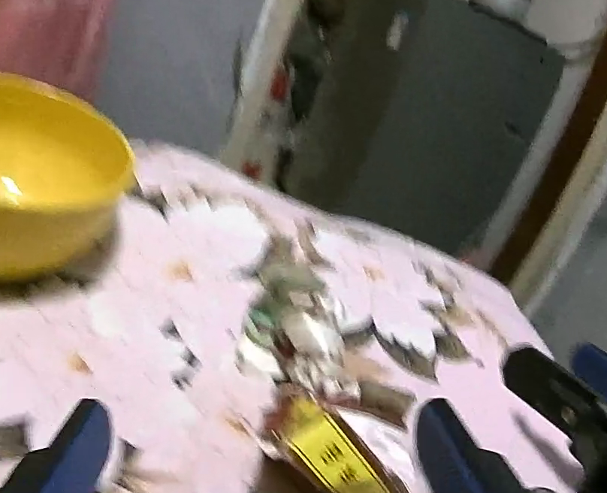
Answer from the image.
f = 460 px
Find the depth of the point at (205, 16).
58.3 centimeters
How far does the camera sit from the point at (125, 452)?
14.6 centimeters
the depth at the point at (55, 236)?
17.9 centimeters
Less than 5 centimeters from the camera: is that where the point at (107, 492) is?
no
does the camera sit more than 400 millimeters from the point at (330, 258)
no
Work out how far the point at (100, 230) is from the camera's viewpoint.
21.0 centimeters
